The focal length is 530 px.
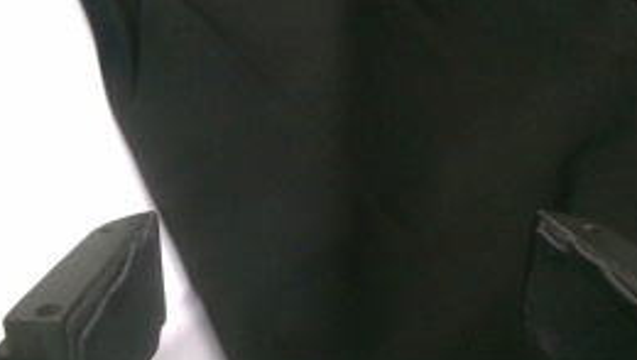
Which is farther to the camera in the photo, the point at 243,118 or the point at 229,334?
the point at 243,118

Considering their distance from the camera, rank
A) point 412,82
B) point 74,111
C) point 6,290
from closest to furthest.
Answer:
point 6,290 < point 74,111 < point 412,82

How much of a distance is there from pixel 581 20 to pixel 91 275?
0.664 feet

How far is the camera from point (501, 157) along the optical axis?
16.5 centimetres

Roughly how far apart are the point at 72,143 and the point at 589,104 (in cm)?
16.4

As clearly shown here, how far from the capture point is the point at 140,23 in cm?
16.3

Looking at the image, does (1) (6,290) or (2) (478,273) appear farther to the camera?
(2) (478,273)

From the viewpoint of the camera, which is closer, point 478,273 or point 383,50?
point 478,273

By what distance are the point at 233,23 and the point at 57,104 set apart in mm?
61

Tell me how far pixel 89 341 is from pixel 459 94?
0.142 metres

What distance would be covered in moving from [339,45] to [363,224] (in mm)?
63

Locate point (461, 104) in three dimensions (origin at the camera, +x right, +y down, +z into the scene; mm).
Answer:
(45, -24, 174)

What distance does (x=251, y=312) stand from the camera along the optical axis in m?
0.125

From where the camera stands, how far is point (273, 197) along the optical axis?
142 mm

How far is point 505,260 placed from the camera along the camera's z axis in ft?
0.478

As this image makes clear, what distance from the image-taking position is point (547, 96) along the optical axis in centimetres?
18.3

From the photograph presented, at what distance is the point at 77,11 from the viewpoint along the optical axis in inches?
6.30

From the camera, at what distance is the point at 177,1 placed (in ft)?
0.563

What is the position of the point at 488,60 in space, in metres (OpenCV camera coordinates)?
(0.058, -0.041, 0.188)

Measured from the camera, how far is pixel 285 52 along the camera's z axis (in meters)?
0.168

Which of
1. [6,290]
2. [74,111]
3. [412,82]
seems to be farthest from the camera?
[412,82]

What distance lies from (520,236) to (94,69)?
12.9 centimetres

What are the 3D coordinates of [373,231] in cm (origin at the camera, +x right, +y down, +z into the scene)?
(1.5, 1.4, 14.3)
